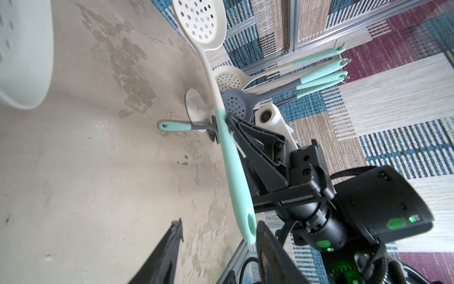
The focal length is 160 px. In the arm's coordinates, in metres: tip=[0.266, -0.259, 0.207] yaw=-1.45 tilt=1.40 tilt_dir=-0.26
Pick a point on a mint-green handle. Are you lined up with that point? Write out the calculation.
Mint-green handle: pixel (327, 53)
Where the gripper would land, going straight down: (45, 247)
Offset right in the picture ≈ 0.155 m
Offset up in the picture ≈ 0.342 m
Picture right, in the arm's axes = (cos(yaw), sin(yaw)) = (cos(-1.45), sin(-1.45)) = (0.121, -0.993)
Picture up, in the arm's axes = (-sin(yaw), cos(yaw)) = (0.993, 0.121)
Move = offset right × picture right + offset up × picture up = 0.155 × (0.121, -0.993) + 0.342 × (0.993, 0.121) = (0.358, -0.113) m
New position = tip + move = (0.266, -0.259) + (0.358, -0.113) = (0.624, -0.372) m
Length of the move = √(0.358² + (-0.113)²) = 0.375 m
Lined up (within 0.02 m)? 0.375 ≥ 0.02, so no
